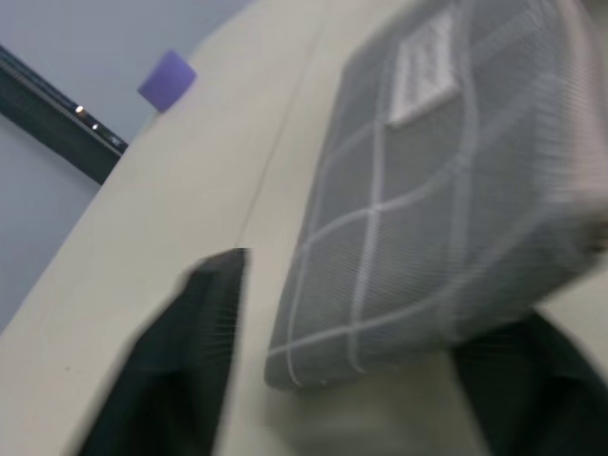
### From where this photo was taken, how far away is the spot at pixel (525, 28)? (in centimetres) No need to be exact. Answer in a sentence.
From the viewpoint of this photo, the spot at pixel (525, 28) is 9 cm away.

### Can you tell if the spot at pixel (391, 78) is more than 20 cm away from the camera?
no

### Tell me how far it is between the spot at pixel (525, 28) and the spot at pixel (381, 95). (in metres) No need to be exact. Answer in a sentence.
Between the spot at pixel (525, 28) and the spot at pixel (381, 95), the distance is 0.05 m.

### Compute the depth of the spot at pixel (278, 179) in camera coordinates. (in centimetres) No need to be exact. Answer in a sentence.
The spot at pixel (278, 179) is at a depth of 25 cm.

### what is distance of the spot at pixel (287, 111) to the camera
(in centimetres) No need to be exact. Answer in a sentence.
Measured from the camera, the spot at pixel (287, 111) is 30 cm away.

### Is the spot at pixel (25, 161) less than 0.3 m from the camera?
no

